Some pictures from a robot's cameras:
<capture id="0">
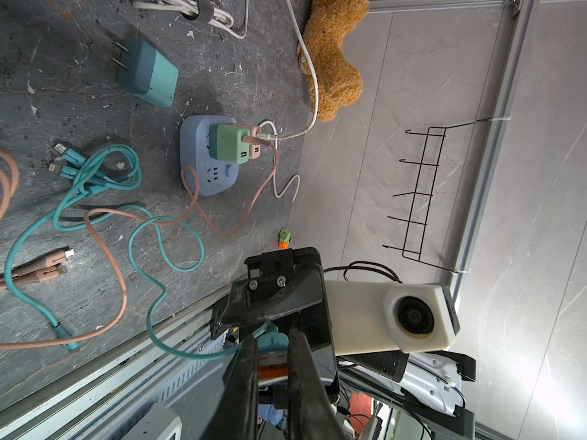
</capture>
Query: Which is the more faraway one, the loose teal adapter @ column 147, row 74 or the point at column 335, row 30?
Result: the point at column 335, row 30
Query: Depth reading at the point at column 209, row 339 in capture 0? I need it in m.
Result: 0.463 meters
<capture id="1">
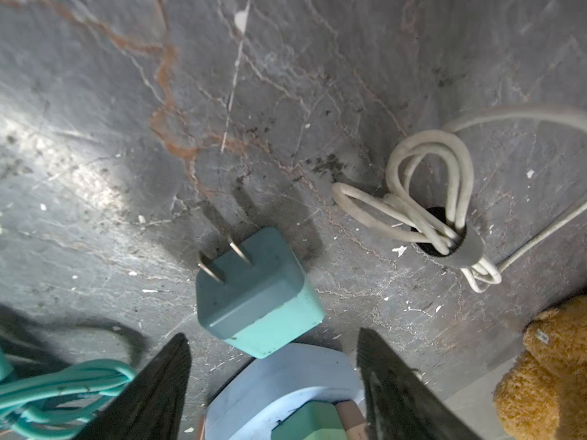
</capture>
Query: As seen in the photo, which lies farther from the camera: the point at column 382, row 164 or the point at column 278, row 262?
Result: the point at column 382, row 164
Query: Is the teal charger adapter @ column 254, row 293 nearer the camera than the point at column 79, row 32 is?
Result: nope
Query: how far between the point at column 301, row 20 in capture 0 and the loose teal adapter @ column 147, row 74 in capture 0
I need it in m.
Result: 0.476 meters
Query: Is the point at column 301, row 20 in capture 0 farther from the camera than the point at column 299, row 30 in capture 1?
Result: yep
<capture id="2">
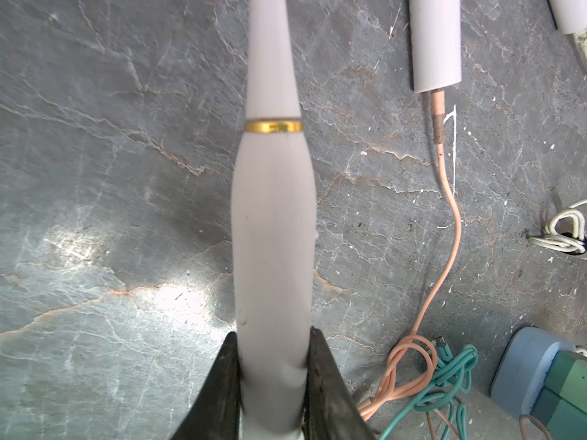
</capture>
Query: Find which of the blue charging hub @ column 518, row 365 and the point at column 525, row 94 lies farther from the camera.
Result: the blue charging hub @ column 518, row 365
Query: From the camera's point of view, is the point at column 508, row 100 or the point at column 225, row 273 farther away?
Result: the point at column 508, row 100
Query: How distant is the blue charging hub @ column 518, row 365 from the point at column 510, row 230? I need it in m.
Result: 0.142 meters
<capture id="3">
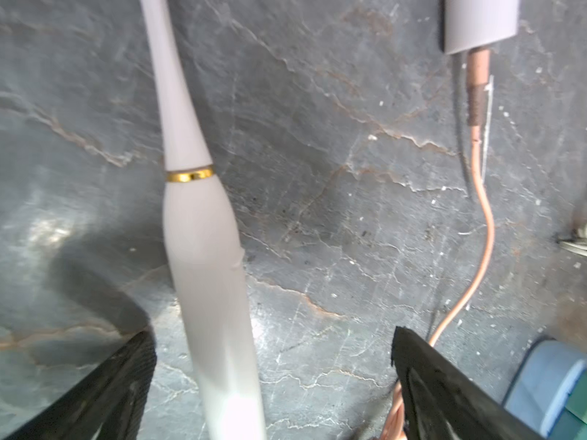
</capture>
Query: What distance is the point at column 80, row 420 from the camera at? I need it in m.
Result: 0.056 meters
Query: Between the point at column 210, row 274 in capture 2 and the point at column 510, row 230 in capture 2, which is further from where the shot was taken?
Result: the point at column 510, row 230 in capture 2
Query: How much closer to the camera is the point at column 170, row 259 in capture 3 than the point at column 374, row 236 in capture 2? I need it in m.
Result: 0.098 meters
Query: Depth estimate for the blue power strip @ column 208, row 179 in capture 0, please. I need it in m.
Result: 0.315 meters
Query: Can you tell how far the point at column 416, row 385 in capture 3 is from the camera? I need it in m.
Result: 0.085 meters
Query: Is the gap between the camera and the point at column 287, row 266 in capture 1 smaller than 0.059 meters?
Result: nope
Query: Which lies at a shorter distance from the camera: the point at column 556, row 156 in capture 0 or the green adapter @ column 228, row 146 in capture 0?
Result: the green adapter @ column 228, row 146 in capture 0
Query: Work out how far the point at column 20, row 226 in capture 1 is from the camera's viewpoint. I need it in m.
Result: 0.070 meters
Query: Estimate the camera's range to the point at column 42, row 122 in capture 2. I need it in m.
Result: 0.087 meters
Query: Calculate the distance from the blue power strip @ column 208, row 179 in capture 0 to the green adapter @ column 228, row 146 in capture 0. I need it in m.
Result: 0.053 meters
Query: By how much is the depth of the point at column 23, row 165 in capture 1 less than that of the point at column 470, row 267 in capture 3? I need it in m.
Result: 0.122 meters
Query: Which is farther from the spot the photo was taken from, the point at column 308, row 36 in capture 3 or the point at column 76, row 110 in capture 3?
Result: the point at column 308, row 36 in capture 3
